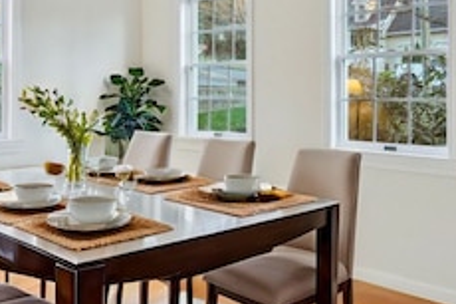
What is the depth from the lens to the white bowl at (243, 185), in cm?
237.3
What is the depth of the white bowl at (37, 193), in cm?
213.9
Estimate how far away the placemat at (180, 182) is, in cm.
271.1
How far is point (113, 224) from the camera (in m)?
1.826
